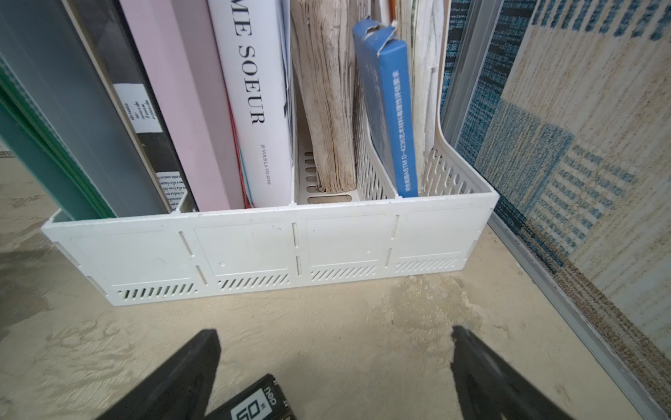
Input: Estimate the true distance between the spot at column 559, row 25 and the spot at column 393, row 152. Tell me briefly.
Output: I'd say 11.1 inches.
Input: Estimate the true distance between the spot at column 606, row 392 and the spot at column 495, row 157. Tell me briefly.
Output: I'd say 11.4 inches.
Input: Estimate the true distance between the spot at column 301, row 395 and the spot at column 534, row 225. Tell me briefly.
Output: I'd say 13.3 inches.
Input: Tell which is farther away: the spot at column 606, row 392 or the spot at column 534, row 225. Tell me briefly.
Output: I'd go with the spot at column 534, row 225.
Input: Can you tell how far the spot at column 559, row 25 is from the camera? Tell me briefly.
Output: 10.6 inches or so.
Input: what is distance of the spot at column 301, row 395 to the camera
Tell me briefly.
Output: 6.8 inches from the camera.
